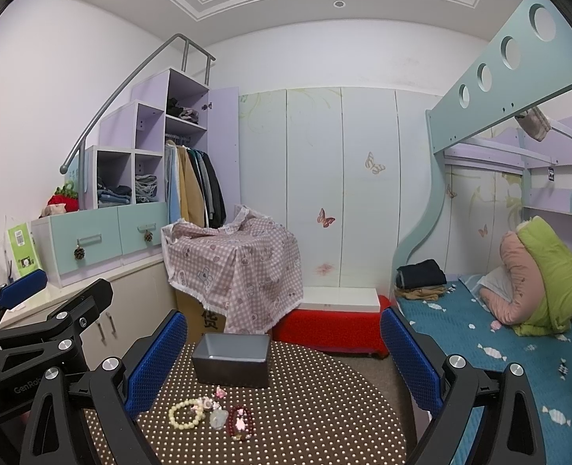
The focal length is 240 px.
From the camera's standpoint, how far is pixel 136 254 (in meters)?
1.104

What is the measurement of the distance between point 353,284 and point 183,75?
1942 millimetres

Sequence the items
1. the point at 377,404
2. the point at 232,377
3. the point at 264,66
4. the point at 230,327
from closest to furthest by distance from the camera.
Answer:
the point at 377,404 → the point at 232,377 → the point at 230,327 → the point at 264,66

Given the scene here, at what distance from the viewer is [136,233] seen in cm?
110.3

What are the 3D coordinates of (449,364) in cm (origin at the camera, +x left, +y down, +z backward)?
(-5.7, 4.4, -6.1)

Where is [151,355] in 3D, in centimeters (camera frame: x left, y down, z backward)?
(5.1, 4.6, -7.3)

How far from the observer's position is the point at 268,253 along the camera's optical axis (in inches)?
53.84

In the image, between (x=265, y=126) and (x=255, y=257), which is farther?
(x=265, y=126)

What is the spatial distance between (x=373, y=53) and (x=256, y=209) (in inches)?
61.88

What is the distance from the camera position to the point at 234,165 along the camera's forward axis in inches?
68.76

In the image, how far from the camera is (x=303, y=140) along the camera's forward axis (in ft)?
5.480

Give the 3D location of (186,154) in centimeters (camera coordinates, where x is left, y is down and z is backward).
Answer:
(62.8, -50.2, -141.8)

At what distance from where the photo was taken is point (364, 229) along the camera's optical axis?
1648mm

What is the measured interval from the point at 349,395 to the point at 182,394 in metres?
0.310

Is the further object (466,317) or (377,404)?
(466,317)

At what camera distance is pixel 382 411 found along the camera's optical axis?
0.306 metres

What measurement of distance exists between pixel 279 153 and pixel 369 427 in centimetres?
170.6

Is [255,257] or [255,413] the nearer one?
[255,413]

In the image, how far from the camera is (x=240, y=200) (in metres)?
1.782

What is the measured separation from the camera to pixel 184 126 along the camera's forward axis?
1538 mm

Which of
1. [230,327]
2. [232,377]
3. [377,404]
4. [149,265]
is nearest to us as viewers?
[377,404]

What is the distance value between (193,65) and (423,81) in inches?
78.21

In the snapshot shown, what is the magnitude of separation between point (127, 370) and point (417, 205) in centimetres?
176.5
